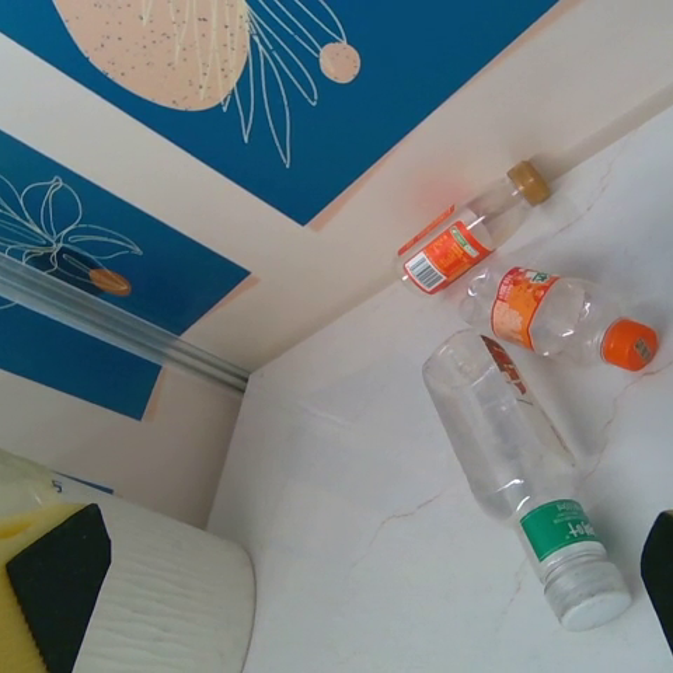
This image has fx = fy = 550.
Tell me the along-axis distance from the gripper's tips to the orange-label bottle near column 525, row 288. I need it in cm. 30.1 cm
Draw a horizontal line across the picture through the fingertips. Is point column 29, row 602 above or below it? below
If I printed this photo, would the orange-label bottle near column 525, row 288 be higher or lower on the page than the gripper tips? higher
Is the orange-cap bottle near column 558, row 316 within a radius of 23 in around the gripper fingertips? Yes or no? yes
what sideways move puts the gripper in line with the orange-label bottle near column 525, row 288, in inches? right: 4.3 in
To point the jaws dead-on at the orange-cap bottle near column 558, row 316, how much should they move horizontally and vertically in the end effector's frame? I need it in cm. right: 12.4 cm / down: 8.2 cm
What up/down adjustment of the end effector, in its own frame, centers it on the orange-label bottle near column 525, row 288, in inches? down: 2.9 in
